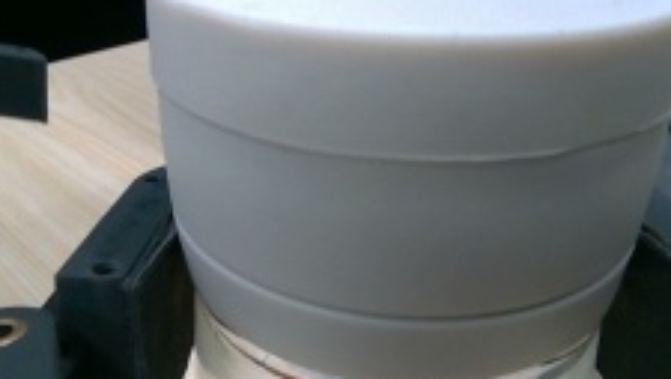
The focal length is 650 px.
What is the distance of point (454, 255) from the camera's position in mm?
56

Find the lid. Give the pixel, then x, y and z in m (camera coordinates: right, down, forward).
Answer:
[419, 85], at (0.006, -0.008, 0.048)

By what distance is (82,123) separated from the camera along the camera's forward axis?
44.7cm

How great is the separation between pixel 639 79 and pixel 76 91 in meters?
0.504

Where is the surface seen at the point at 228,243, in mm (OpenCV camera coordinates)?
(-10, 5, 63)

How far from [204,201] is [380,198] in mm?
19

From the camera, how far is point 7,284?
0.293 m

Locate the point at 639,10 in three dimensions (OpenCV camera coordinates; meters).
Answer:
(0.026, -0.015, 0.055)

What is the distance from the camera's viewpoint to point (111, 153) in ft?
1.337

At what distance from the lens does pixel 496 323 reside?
6.1 centimetres

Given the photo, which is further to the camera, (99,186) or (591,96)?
(99,186)

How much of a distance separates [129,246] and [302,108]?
3.6 centimetres

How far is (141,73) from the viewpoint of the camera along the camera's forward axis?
21.08 inches

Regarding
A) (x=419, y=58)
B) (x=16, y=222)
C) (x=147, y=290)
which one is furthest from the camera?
(x=16, y=222)

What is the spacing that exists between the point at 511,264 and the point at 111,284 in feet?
0.136

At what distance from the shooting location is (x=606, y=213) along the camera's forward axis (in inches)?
2.43

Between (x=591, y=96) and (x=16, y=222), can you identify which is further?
(x=16, y=222)

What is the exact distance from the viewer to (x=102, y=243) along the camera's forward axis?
7.7 centimetres
